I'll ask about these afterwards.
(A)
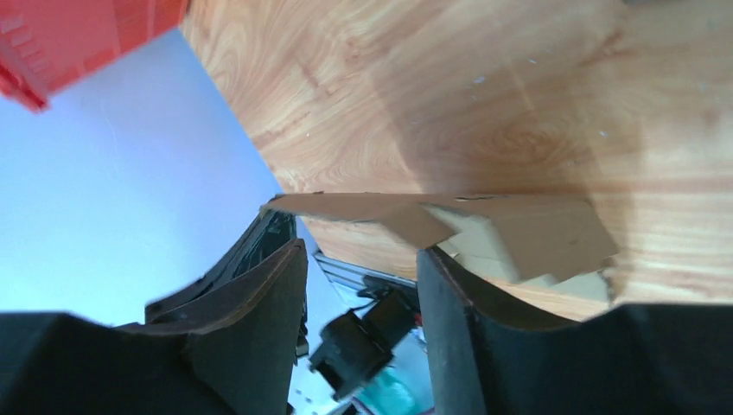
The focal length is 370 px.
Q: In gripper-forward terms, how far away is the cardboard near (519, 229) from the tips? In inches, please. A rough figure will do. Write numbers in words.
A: one inch
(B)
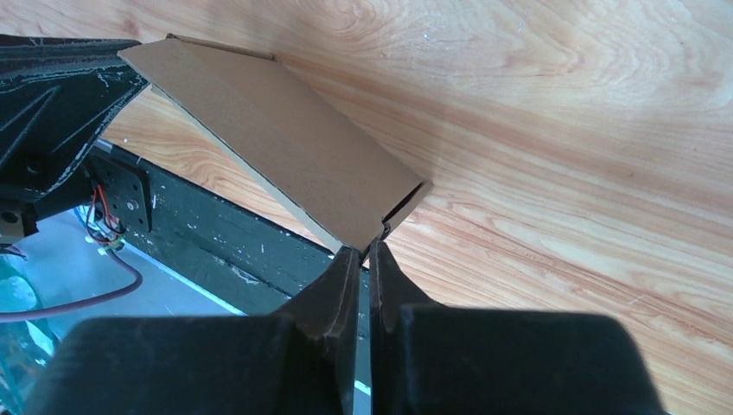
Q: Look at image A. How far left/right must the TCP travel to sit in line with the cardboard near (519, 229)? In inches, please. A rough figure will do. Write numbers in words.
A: right three inches
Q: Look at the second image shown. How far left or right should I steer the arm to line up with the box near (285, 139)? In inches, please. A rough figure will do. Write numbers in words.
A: left one inch
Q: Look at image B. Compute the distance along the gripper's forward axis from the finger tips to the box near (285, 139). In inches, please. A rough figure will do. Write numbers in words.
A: two inches
